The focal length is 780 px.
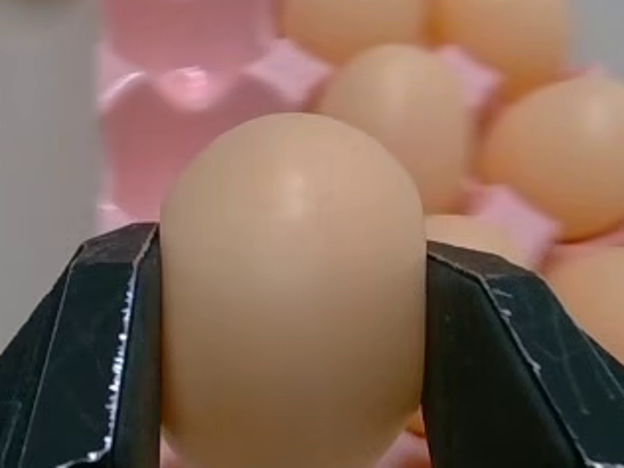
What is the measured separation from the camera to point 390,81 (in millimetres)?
184

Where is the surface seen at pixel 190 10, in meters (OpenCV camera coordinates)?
(-0.035, -0.064, 0.221)

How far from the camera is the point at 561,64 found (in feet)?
0.739

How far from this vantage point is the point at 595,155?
7.51 inches

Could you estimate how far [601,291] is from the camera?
174 mm

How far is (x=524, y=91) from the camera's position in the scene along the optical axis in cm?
21.8

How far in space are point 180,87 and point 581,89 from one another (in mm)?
103

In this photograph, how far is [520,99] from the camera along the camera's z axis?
0.207m

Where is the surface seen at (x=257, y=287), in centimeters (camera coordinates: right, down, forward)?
(-0.6, 0.6, 8.5)

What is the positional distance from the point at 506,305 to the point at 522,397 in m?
0.011

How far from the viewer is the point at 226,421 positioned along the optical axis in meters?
0.087

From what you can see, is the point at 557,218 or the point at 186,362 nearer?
the point at 186,362

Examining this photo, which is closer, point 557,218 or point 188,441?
point 188,441

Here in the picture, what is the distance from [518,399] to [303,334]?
24 millimetres

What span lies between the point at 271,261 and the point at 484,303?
0.023 m

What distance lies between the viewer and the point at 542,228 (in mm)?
190

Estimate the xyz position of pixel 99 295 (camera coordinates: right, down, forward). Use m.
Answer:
(-0.020, 0.006, 0.073)

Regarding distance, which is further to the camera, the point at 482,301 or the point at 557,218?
the point at 557,218

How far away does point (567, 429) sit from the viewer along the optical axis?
66mm

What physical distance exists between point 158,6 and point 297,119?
0.134m

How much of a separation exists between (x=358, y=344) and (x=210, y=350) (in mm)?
16
